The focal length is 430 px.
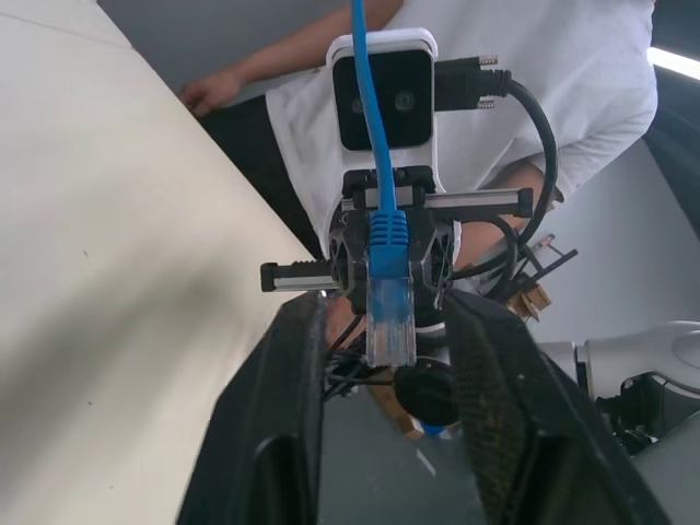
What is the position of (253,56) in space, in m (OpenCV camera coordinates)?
(-0.169, -0.364, 0.747)

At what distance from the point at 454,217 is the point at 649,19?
0.66 meters

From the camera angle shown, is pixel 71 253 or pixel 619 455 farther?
pixel 71 253

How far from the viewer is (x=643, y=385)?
0.31 meters

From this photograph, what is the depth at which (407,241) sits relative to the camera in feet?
0.41

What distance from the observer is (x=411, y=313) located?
114mm

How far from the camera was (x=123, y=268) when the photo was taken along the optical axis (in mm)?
303

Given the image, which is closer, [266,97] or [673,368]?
[673,368]

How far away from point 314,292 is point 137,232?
0.947ft

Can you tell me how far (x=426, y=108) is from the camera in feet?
0.65

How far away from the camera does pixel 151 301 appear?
30.9 cm

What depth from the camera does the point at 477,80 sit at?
0.20 m

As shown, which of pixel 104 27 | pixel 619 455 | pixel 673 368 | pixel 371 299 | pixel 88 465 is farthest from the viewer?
pixel 104 27

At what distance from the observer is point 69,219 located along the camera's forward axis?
0.935ft

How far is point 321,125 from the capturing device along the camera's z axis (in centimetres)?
69.3

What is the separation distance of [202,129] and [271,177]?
0.13 meters

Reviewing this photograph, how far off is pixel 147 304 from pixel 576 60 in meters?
0.63

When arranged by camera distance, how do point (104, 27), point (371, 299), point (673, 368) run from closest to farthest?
point (371, 299), point (673, 368), point (104, 27)

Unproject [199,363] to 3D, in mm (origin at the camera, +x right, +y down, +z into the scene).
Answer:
(-110, 73, 314)

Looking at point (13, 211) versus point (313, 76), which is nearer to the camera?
point (13, 211)

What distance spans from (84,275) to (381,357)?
0.782 feet

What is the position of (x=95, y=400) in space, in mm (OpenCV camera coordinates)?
(-134, 72, 226)

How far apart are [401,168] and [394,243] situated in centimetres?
9.7
